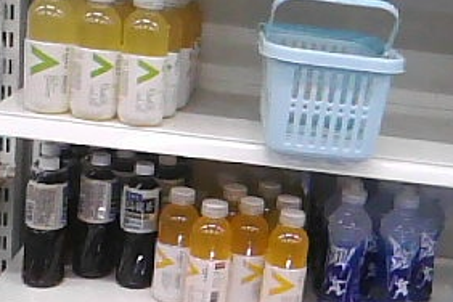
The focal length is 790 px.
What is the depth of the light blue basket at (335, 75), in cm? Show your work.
True span ≈ 16.8 cm
Edges: (265, 68), (389, 82)
Span in the image = sqrt((389 - 265)^2 + (82 - 68)^2) = 125 px
Depth = focal length * true span / span in the image = 790 * 16.8 / 125 = 106.2 cm
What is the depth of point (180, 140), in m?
1.12
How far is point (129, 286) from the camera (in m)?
1.29
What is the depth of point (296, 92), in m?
1.05
